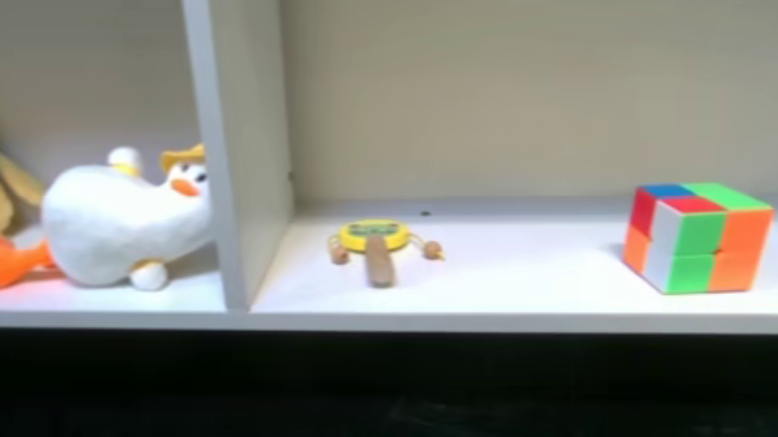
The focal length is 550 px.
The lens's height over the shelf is 160 millimetres.
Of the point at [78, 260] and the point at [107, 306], the point at [78, 260] is higher.
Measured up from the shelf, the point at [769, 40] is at 119 millimetres.
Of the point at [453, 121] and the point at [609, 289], the point at [609, 289] is lower.
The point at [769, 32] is 125 millimetres above the shelf.
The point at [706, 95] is 81 millimetres above the shelf.
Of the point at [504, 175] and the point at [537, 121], the point at [537, 121] is higher.
